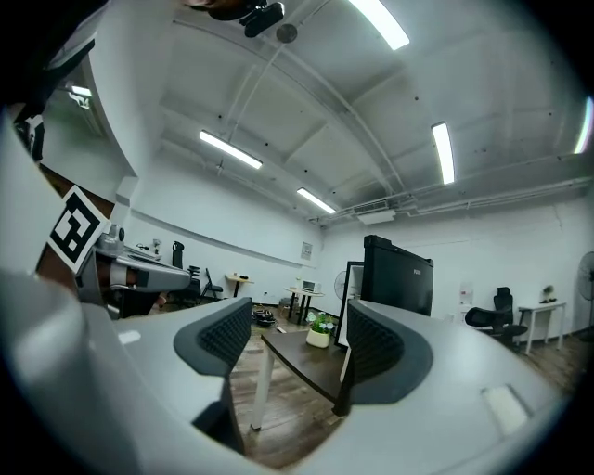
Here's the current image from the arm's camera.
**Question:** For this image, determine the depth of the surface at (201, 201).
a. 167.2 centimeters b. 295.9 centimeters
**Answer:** b. 295.9 centimeters

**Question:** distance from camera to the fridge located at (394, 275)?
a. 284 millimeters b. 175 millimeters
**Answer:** a. 284 millimeters

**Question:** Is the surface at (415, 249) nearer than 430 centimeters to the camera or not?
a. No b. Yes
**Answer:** b. Yes

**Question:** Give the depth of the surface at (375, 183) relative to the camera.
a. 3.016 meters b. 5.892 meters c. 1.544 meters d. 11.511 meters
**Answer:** a. 3.016 meters

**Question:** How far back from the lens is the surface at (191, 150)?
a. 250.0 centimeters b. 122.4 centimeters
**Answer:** a. 250.0 centimeters

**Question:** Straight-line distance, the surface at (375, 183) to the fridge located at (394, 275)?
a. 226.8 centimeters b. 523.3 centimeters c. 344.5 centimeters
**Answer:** c. 344.5 centimeters

